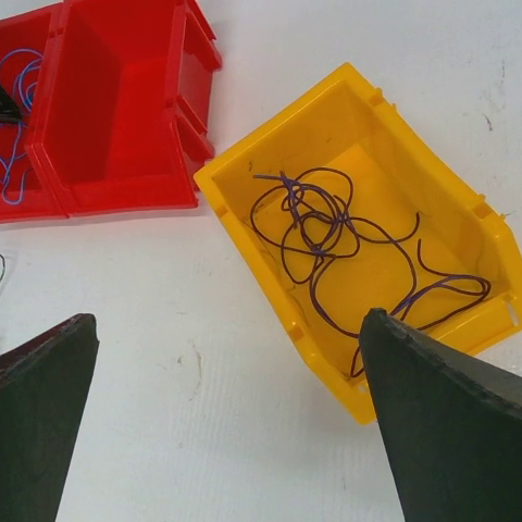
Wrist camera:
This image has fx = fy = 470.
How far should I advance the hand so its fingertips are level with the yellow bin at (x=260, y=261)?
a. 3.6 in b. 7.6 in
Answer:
a.
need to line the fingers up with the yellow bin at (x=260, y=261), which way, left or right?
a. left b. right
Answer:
b.
